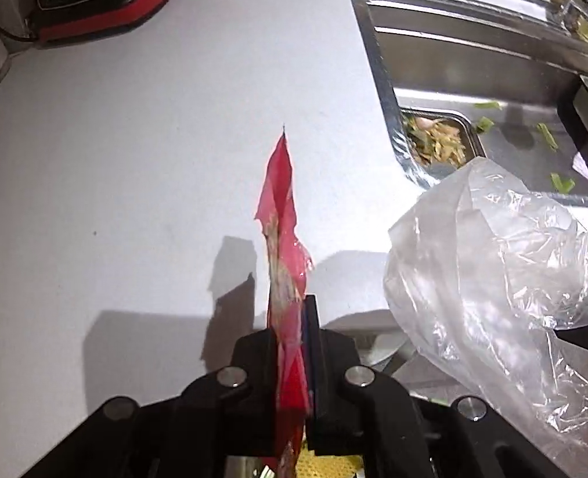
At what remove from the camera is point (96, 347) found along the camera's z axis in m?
0.195

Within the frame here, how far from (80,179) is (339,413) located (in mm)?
276

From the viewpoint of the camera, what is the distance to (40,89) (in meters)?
0.322

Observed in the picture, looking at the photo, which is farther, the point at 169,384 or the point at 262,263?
the point at 262,263

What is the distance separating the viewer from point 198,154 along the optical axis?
0.875 ft

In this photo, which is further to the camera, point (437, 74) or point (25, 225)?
point (437, 74)

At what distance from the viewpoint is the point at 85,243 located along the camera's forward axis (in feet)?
0.753

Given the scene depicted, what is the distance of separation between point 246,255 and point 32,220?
0.187 m

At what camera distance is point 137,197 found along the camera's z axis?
248 mm

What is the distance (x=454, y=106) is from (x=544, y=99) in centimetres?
22.7

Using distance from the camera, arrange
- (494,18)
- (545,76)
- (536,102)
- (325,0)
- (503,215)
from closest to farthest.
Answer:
(503,215) → (325,0) → (494,18) → (545,76) → (536,102)

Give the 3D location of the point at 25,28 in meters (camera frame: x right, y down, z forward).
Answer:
(-0.415, -0.318, 0.359)

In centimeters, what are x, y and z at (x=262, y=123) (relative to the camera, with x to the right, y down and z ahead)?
(-2.6, -9.4, 28.2)

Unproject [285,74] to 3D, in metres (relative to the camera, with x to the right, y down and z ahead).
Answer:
(-0.008, -0.156, 0.314)

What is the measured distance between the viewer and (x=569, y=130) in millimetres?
548

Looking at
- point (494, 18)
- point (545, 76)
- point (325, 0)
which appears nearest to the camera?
point (325, 0)

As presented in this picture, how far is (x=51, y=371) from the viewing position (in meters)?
0.185

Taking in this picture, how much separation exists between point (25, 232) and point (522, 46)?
75.9 cm

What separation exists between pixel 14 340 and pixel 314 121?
292 mm

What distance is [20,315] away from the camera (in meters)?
0.201

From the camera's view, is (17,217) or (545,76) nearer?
(17,217)

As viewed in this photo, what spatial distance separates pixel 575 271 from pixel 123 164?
0.298 metres

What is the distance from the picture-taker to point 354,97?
0.299m
